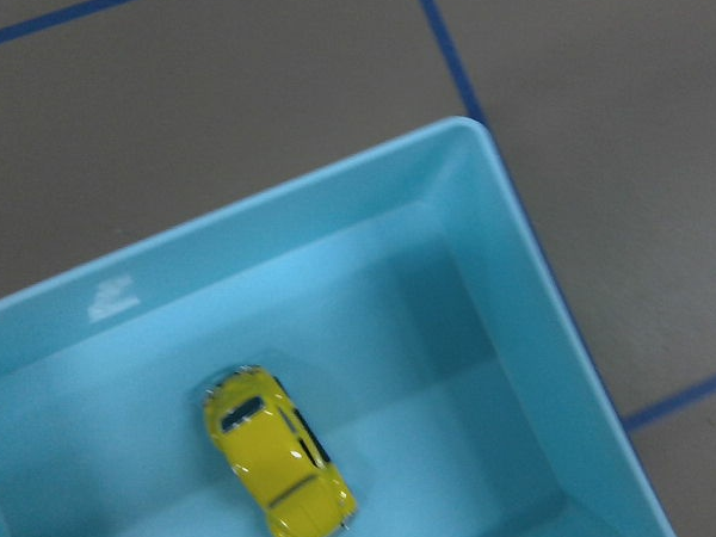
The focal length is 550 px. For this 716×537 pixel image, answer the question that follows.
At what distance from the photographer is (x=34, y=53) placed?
0.361 meters

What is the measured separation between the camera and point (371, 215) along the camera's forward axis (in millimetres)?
346

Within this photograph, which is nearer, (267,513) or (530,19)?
(267,513)

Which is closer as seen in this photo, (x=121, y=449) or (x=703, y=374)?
(x=121, y=449)

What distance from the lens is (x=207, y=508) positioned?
1.066 feet

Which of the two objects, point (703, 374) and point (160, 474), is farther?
point (703, 374)

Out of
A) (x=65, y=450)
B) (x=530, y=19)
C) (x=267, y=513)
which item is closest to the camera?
(x=267, y=513)

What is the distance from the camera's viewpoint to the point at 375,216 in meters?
0.352

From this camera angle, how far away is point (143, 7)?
36.8cm

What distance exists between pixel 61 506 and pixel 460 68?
36.9cm

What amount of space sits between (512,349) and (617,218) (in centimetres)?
11.6

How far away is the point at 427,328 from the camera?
0.344 metres

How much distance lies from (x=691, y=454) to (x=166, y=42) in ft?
1.415

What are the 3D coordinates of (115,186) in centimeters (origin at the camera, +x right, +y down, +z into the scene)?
(-15.4, -5.2, 35.1)

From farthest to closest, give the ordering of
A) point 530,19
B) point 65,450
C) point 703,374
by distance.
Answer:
1. point 530,19
2. point 703,374
3. point 65,450

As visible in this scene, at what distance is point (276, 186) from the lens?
0.355 metres

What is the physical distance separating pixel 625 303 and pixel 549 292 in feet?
0.389

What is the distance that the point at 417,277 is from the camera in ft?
1.143

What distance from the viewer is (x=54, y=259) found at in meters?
0.343

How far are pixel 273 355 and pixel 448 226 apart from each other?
0.135m

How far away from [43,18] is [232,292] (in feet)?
0.732

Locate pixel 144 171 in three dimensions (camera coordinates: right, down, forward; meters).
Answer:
(-0.136, -0.062, 0.353)

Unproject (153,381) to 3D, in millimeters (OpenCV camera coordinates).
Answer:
(-123, 68, 333)
